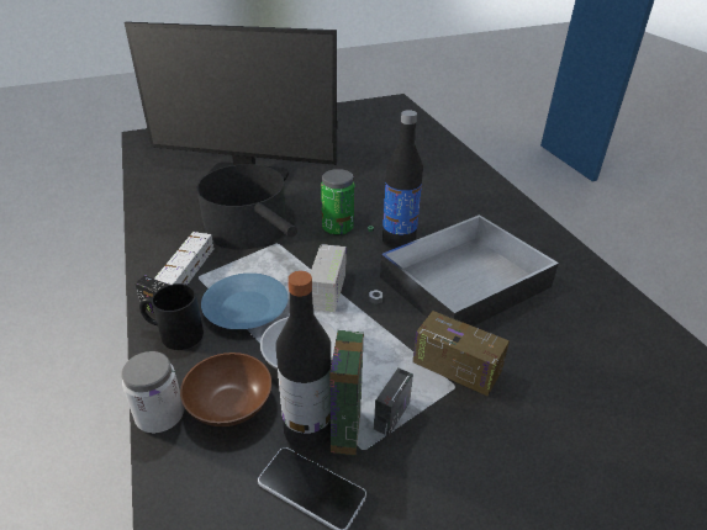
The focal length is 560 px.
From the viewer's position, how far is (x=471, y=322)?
105.6 centimetres

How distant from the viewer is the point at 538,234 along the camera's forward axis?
4.322 feet

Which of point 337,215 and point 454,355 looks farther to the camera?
point 337,215

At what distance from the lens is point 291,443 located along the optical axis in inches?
33.13

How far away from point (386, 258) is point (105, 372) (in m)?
1.416

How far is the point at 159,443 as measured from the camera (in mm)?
838

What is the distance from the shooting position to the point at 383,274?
1.165 meters

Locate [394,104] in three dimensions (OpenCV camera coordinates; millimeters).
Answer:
(139, -559, 1962)

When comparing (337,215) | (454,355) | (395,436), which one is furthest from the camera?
(337,215)

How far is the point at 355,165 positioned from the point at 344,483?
99.5cm

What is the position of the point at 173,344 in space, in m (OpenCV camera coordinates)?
(-0.327, 0.144, 0.988)

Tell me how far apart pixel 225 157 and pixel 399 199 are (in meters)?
0.672

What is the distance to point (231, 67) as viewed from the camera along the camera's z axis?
4.323ft

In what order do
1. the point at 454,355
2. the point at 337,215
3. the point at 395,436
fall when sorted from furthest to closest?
1. the point at 337,215
2. the point at 454,355
3. the point at 395,436

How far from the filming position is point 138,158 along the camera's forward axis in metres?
1.619

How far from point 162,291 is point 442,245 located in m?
0.601

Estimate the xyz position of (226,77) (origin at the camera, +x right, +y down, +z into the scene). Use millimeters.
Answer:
(-307, -455, 1335)

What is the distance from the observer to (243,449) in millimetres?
835

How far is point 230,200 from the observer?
1379 millimetres

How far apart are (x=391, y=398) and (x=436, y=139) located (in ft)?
3.558

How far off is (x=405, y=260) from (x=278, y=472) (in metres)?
0.546
